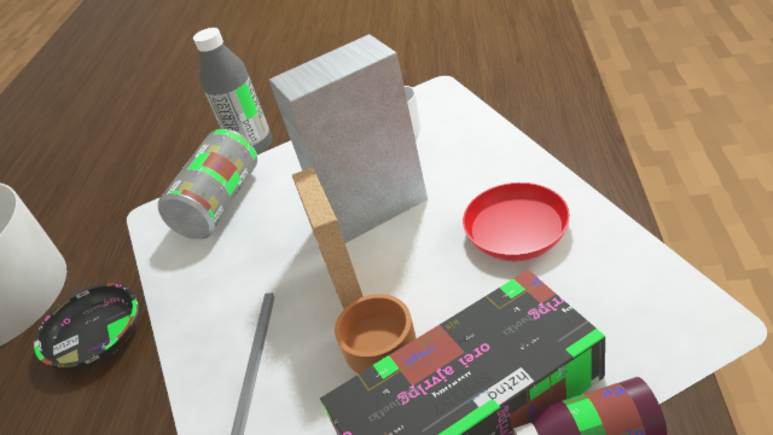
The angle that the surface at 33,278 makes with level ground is 89°.
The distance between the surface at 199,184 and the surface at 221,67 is 14.9 cm.
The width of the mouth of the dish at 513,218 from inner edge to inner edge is 9.7 cm.
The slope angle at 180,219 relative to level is 90°.
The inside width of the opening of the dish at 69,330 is 9.3 cm.
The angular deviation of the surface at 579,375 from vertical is 0°.
